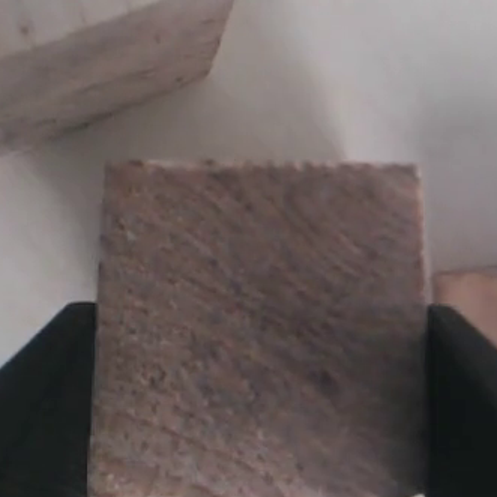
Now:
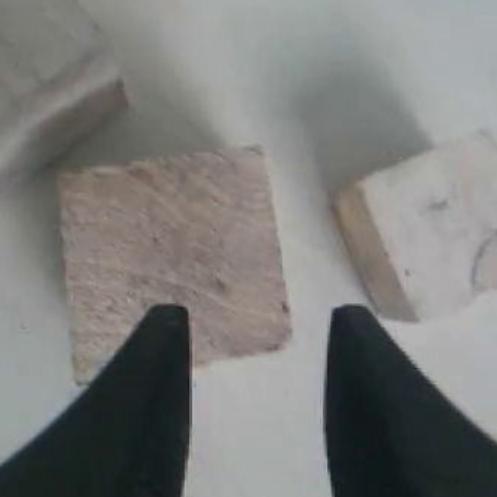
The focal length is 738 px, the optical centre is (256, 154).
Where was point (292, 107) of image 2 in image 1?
[414, 137]
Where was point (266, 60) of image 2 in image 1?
[398, 68]
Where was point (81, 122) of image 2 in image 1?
[150, 80]
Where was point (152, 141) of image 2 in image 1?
[226, 130]
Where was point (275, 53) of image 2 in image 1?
[412, 62]
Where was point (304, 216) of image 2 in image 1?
hidden
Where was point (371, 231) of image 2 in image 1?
out of view
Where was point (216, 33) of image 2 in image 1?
[345, 15]
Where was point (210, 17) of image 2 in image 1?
out of view
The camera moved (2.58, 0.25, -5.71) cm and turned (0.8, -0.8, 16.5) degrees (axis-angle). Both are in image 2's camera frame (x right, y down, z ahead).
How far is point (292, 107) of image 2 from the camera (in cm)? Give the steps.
Match in image 1: (414, 137)
Lens distortion: small
With the camera's turn undone = (414, 137) rotated by (-0.8, 0.8, -16.5) degrees = (415, 101)
Shift in x = 415 − 292 = 123 px
Pixels from centre = 415 − 256 = 159 px
Depth = (focal length × move right − pixels from centre × move ahead) / shift = (738 × 2.58 − 159 × (-5.71)) / 123 = (1904.04 − (-907.89)) / 123 = 2811.93 / 123 = 22.9 cm
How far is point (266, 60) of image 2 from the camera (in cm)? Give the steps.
Match in image 1: (398, 68)
Lens distortion: small
With the camera's turn undone = (398, 68) rotated by (-0.8, 0.8, -16.5) degrees = (379, 40)
Shift in x = 379 − 266 = 113 px
Pixels from centre = 379 − 256 = 123 px
Depth = (focal length × move right − pixels from centre × move ahead) / shift = (738 × 2.58 − 123 × (-5.71)) / 113 = (1904.04 − (-702.33)) / 113 = 2606.37 / 113 = 23.1 cm
